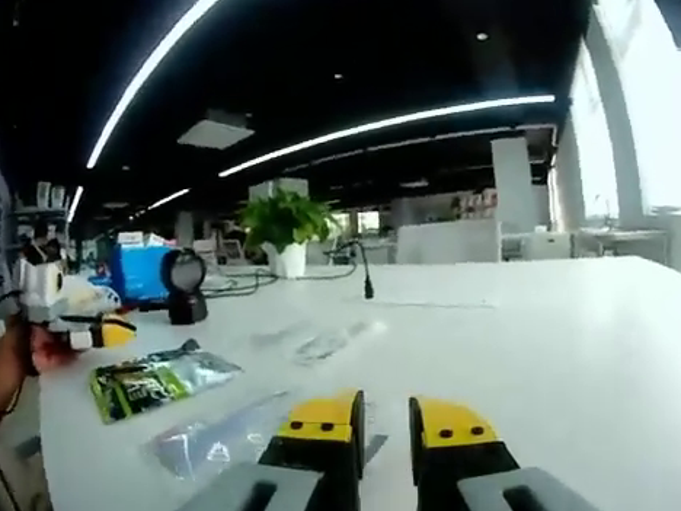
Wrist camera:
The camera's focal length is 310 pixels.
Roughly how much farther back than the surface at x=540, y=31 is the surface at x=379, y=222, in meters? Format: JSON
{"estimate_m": 3.51}

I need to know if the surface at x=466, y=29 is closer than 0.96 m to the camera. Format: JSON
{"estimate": false}

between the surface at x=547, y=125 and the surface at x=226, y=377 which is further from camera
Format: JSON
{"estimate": "surface at x=547, y=125"}

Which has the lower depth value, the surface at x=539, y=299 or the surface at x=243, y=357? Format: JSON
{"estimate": "surface at x=243, y=357"}

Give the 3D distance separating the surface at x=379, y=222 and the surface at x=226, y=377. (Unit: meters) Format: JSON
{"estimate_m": 5.22}

